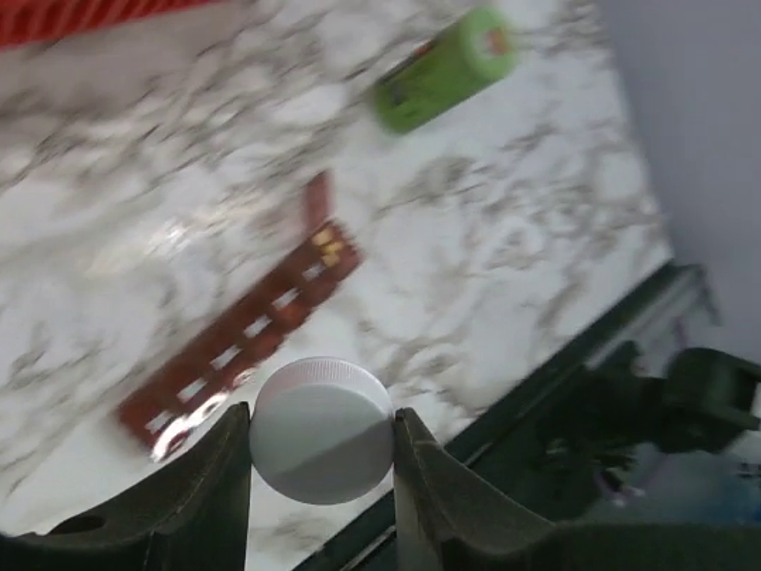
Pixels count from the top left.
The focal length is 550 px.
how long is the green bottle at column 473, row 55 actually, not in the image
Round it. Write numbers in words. eleven centimetres
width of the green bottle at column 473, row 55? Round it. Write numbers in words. five centimetres
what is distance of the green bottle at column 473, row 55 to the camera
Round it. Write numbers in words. thirty-seven centimetres
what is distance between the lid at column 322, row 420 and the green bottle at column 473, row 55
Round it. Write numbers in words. thirty-three centimetres
